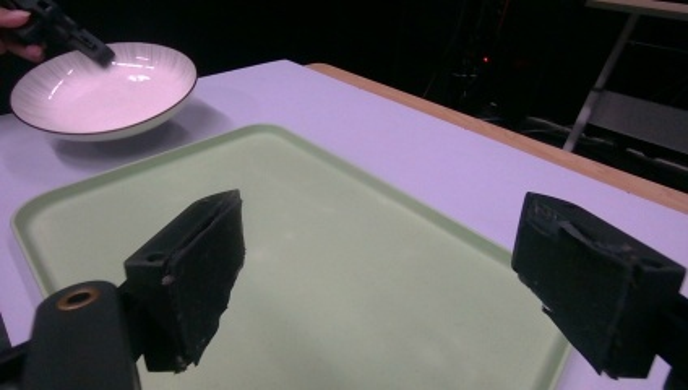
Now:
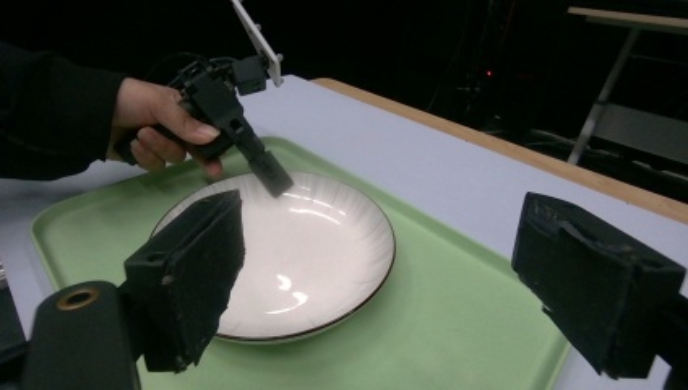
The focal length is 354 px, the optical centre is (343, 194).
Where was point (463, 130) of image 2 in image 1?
[461, 118]
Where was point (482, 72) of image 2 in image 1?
[479, 58]
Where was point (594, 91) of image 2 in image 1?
[591, 79]
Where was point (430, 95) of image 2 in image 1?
[426, 81]
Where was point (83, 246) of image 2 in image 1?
[72, 239]
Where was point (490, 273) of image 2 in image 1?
[492, 265]
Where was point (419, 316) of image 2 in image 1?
[420, 310]
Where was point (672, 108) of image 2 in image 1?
[667, 95]
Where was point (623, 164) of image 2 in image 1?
[617, 152]
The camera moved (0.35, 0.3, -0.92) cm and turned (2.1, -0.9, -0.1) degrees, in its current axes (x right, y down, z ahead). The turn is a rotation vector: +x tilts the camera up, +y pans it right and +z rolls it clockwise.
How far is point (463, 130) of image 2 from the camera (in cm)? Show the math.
Match in image 1: (461, 118)
Lens distortion: small
With the camera's turn undone = (461, 118) rotated by (-2.1, 0.9, 0.1) degrees = (466, 131)
Disparity in x = 466 − 463 = 3 px, too small to triangulate
Depth by eye ≈ 56.2 cm
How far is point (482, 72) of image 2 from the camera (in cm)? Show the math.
Match in image 1: (479, 58)
Lens distortion: small
With the camera's turn undone = (479, 58) rotated by (-2.1, 0.9, 0.1) degrees = (484, 72)
Disparity in x = 484 − 482 = 2 px, too small to triangulate
Depth by eye ≈ 186.7 cm
